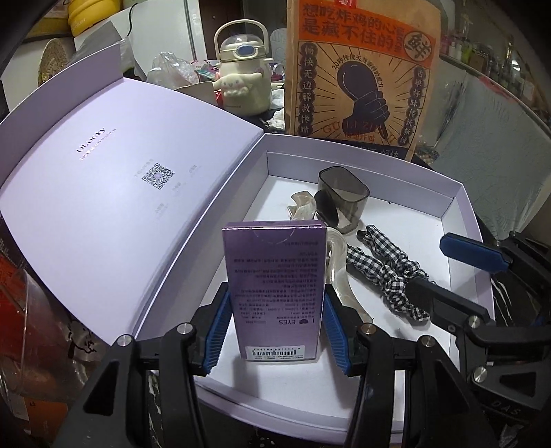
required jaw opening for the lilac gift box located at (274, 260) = 4.8cm
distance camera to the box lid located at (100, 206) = 10.6cm
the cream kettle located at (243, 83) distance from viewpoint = 27.8cm
